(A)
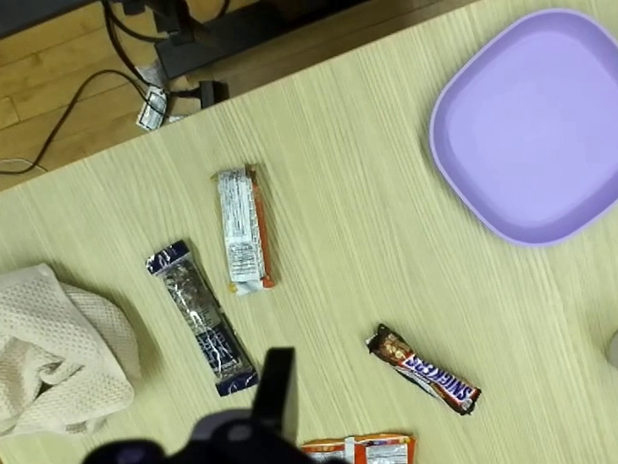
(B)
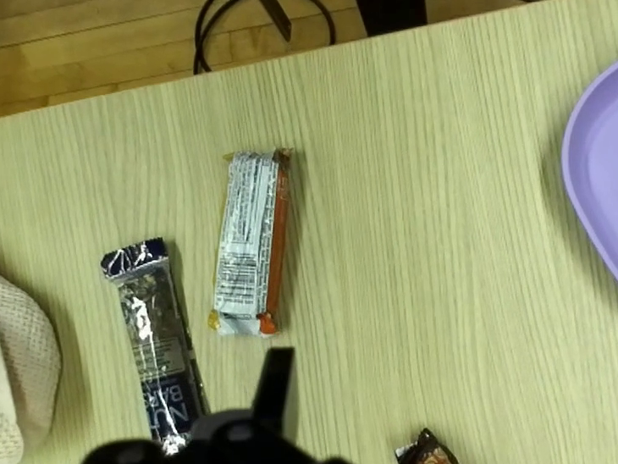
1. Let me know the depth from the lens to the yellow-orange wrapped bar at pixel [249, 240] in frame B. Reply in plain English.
Relative to the camera, the yellow-orange wrapped bar at pixel [249, 240] in frame B sits at a depth of 39.0 centimeters.
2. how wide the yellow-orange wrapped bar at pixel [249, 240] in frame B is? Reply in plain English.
Width-wise, the yellow-orange wrapped bar at pixel [249, 240] in frame B comes in at 4.2 centimeters.
